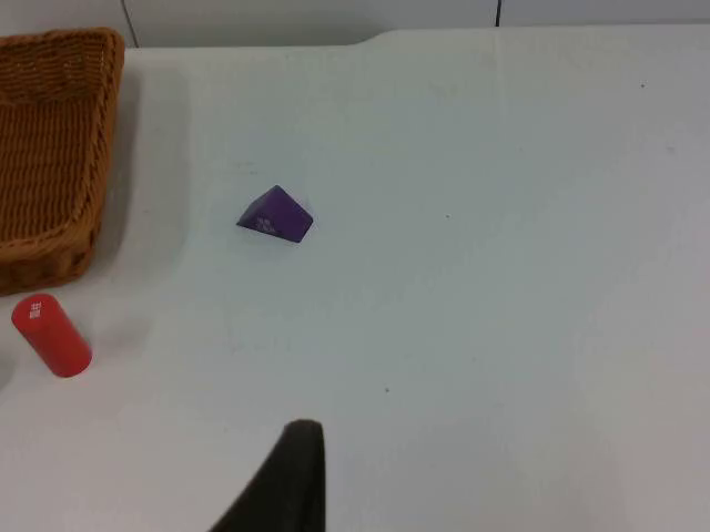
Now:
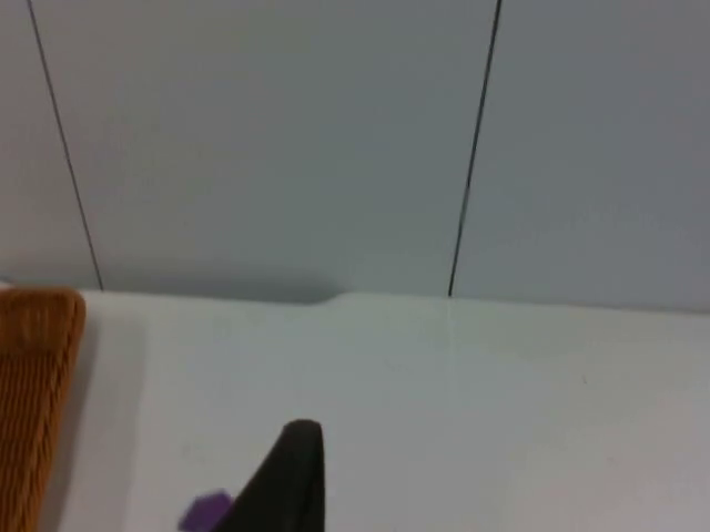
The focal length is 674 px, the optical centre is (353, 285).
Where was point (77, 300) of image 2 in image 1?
[115, 38]
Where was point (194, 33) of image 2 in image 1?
out of view
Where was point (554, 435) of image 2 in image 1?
[610, 136]
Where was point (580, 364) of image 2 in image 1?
[638, 75]
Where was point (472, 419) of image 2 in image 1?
[524, 130]
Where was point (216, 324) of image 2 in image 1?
[256, 69]
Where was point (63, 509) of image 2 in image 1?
[128, 222]
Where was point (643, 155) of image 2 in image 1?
out of view
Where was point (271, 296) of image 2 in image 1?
[309, 46]
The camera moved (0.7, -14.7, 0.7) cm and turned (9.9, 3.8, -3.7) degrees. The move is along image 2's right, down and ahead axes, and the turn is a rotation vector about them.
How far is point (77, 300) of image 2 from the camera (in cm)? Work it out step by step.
In image 1: (115, 38)
Lens distortion: small
Without the rotation = (115, 38) rotated by (-9.9, -3.8, 3.7) degrees = (89, 143)
Shift in y = 143 - 300 = -157 px
Pixels from centre = 143 - 285 = -142 px
Depth = (focal length · move down - pixels from centre · move ahead) / shift = (674 · (-14.7) - (-142) · 0.7) / (-157) = (-9907.8 - (-99.4)) / (-157) = -9808.4 / (-157) = 62.5 cm
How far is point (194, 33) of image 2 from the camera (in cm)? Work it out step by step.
In image 1: out of view, so can't triangulate
Depth ≈ 57.4 cm
